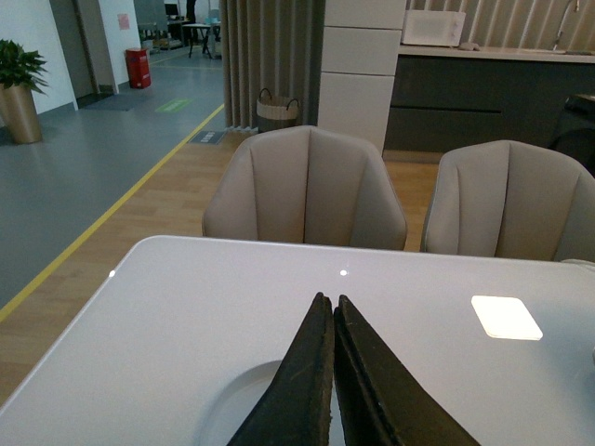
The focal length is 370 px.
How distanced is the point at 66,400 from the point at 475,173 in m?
0.88

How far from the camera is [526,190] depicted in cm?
87.5

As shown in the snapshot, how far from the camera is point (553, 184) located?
868 millimetres

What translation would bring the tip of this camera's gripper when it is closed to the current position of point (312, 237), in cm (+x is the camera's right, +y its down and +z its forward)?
(3.1, 0.2, 85.2)

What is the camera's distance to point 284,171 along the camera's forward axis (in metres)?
0.90

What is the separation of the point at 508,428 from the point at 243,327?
36.8 cm

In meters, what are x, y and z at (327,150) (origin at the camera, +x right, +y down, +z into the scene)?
(0.074, -0.186, 0.893)

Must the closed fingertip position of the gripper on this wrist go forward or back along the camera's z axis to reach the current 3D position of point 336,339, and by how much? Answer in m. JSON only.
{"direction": "back", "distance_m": 0.020}

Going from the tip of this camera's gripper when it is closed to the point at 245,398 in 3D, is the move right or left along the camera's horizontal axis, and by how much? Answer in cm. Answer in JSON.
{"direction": "left", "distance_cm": 7.1}

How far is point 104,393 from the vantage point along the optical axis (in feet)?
1.53

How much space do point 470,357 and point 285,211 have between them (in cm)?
53.3

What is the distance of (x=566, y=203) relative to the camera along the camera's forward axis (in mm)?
867

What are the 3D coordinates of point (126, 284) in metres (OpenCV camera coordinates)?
(-0.303, 0.100, 0.657)

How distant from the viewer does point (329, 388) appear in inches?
2.66

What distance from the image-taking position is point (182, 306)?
612 mm

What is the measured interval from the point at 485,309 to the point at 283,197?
0.50 metres

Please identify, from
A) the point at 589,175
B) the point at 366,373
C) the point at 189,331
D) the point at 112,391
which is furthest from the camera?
the point at 589,175

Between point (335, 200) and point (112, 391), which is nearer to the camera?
point (112, 391)

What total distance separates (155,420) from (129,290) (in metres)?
0.27

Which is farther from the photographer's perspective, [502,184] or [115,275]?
[502,184]

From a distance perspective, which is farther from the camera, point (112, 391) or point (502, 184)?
point (502, 184)

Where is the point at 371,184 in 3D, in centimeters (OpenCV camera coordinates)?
(17.5, -10.3, 87.3)

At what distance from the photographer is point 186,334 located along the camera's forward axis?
1.820 feet

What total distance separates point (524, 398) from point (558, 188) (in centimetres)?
60.3

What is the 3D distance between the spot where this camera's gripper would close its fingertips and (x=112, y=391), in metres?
0.48

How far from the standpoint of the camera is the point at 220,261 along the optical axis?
0.73 m

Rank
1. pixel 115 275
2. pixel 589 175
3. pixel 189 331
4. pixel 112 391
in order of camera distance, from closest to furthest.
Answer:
pixel 112 391 < pixel 189 331 < pixel 115 275 < pixel 589 175
